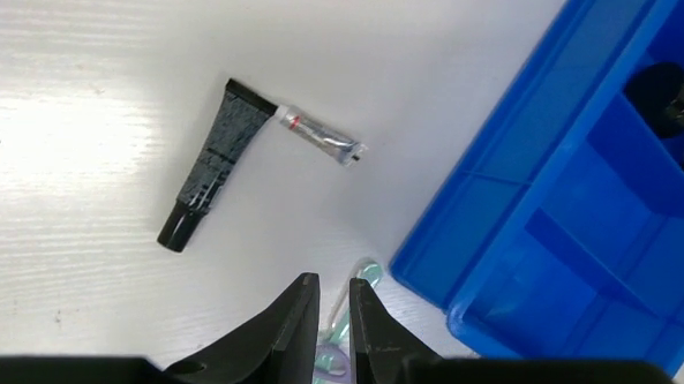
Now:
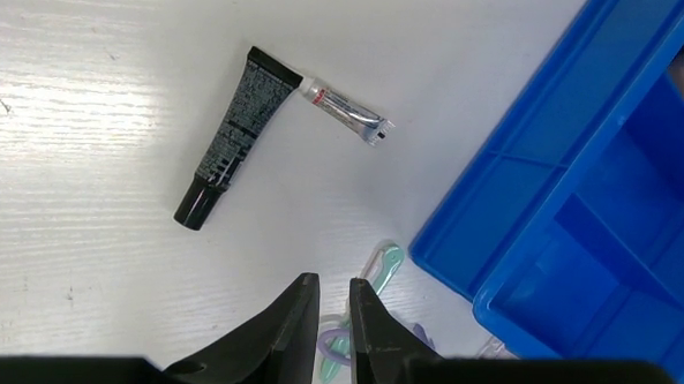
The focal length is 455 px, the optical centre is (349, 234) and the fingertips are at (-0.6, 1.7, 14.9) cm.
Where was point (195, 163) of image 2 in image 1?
[177, 188]
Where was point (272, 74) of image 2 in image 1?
[249, 103]
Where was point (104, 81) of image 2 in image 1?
[90, 114]
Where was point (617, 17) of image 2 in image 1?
[576, 42]
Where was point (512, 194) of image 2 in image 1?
[482, 211]
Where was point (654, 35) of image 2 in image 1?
[606, 59]
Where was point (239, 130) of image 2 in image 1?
[218, 157]
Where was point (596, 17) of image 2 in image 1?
[558, 42]
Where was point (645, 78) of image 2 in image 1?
[599, 100]
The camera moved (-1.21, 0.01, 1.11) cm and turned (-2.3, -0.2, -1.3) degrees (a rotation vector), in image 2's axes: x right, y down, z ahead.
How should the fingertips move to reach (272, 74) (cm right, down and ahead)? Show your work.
Match in image 1: (249, 103)
Lens distortion: small
Corrected for the turn = (249, 103) rotated by (2.3, 0.2, 1.3) degrees = (253, 81)
Disparity in x = 253 - 272 = -19 px
Pixels from centre = 253 - 349 = -96 px
Depth = (focal length * move right - pixels from centre * move ahead) / disparity = (455 * (-1.21) - (-96) * 1.11) / (-19) = (-550.55 - (-106.56)) / (-19) = -443.99 / (-19) = 23.4 cm
Right of the camera = (x - centre x) * depth / focal length = (272 - 349) * 23.4 / 455 = -4.0 cm
Down from the camera = (y - centre y) * depth / focal length = (74 - 234) * 23.4 / 455 = -8.2 cm
From the fingertips = (right, down, depth) - fingertips = (-4.0, -8.2, 23.4) - (-0.6, 1.7, 14.9) = (-3.4, -9.9, 8.5) cm
If I closed now, would that point be between the fingertips? no
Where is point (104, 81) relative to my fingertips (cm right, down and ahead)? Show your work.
Match in image 1: (90, 114)
Lens distortion: small
Corrected for the turn = (90, 114) rotated by (2.3, 0.2, 1.3) degrees = (92, 89)
Disparity in x = 92 - 104 = -12 px
Pixels from centre = 92 - 349 = -257 px
Depth = (focal length * move right - pixels from centre * move ahead) / disparity = (455 * (-1.21) - (-257) * 1.11) / (-12) = (-550.55 - (-285.27)) / (-12) = -265.28 / (-12) = 22.1 cm
Right of the camera ≈ -12.0 cm
Down from the camera ≈ -7.6 cm
From the fingertips = (right, down, depth) - fingertips = (-12.0, -7.6, 22.1) - (-0.6, 1.7, 14.9) = (-11.4, -9.3, 7.2) cm
If I closed now, would that point be between the fingertips? no
